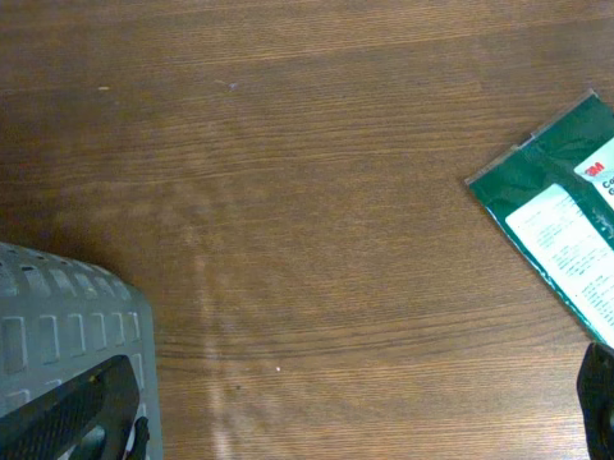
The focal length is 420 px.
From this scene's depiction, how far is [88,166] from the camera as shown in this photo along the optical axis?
1.339 feet

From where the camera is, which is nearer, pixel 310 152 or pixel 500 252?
pixel 500 252

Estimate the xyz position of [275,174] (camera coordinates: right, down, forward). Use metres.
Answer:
(-0.027, -0.050, 0.376)

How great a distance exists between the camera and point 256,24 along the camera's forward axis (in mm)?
401

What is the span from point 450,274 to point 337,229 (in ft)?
0.34

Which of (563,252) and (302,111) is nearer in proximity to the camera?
(563,252)

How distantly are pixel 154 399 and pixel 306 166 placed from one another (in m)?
0.23

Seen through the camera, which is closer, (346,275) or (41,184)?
(346,275)

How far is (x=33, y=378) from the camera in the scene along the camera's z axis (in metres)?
0.21

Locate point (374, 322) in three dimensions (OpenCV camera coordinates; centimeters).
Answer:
(5.6, 7.7, 34.2)

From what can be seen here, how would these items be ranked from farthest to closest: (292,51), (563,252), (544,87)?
(292,51) → (544,87) → (563,252)

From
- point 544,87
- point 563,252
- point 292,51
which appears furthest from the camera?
point 292,51

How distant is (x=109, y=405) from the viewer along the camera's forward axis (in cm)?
8.5

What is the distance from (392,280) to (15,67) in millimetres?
422

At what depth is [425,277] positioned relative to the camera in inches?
13.39

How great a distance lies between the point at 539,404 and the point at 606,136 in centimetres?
23.1

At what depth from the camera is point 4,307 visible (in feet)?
0.68

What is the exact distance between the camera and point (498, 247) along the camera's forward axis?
33.3cm

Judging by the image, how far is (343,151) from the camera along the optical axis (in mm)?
368

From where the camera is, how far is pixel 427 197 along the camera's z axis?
349 millimetres

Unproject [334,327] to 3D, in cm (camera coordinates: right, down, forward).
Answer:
(2.4, 8.2, 34.7)

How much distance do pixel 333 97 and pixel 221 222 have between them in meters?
0.15

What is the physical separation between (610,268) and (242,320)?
1.010 ft
